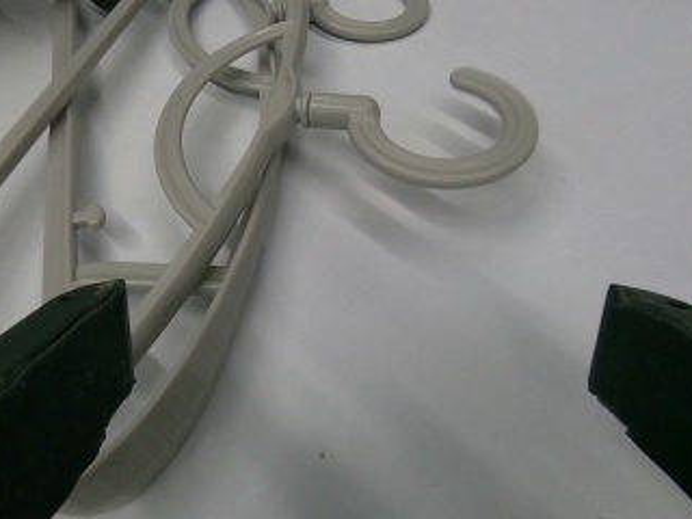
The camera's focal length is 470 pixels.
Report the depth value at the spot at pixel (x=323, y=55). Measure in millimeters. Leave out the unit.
229

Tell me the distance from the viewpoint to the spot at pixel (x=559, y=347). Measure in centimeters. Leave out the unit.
14.7

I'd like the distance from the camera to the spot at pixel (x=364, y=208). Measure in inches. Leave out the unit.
6.9

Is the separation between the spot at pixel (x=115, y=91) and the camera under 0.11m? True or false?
False.

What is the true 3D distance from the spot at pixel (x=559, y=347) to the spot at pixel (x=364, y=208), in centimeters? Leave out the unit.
7.9

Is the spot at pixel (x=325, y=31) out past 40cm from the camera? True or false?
False.

